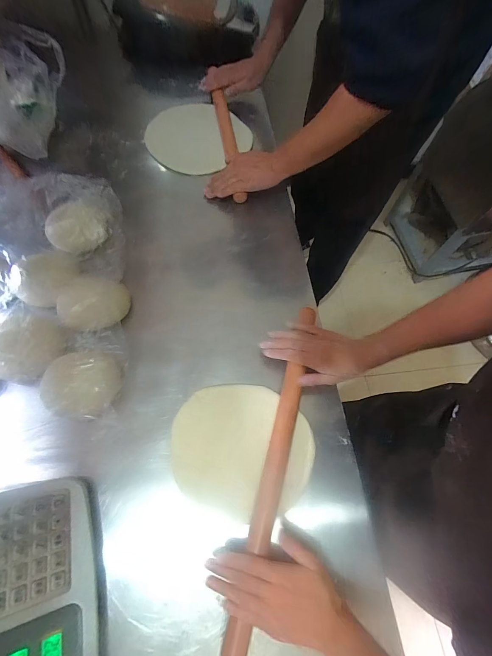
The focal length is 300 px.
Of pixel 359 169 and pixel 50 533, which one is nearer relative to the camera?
pixel 50 533

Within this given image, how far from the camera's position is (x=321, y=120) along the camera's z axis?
514 millimetres

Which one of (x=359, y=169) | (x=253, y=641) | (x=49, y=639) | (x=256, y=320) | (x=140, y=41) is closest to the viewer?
(x=49, y=639)

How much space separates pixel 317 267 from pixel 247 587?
983 mm

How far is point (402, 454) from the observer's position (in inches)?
17.91

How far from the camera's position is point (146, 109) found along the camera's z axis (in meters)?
1.091

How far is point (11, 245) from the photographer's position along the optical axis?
0.649 metres

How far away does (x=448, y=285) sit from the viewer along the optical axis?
4.898ft

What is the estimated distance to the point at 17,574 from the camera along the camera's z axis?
0.356m

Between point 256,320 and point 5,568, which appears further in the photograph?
point 256,320

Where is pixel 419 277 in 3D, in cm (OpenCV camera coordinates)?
(87.1, -25.3, 151.0)

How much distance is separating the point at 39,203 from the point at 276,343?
0.518 meters

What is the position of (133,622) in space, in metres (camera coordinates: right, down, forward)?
(-0.147, 0.385, 0.393)

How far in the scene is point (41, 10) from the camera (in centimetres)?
103.9

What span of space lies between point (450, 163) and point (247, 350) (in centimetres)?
144.1

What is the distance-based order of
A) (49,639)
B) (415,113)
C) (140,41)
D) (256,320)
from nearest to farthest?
(49,639), (256,320), (415,113), (140,41)

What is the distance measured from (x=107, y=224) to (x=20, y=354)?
29.3 centimetres

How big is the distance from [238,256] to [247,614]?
58.2cm

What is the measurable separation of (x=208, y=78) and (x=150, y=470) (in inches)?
36.46

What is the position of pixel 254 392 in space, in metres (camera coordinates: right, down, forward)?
(0.014, 0.110, 0.511)

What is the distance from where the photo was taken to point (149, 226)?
653 millimetres

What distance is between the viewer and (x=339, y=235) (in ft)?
3.334

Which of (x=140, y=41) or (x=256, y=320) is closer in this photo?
(x=256, y=320)
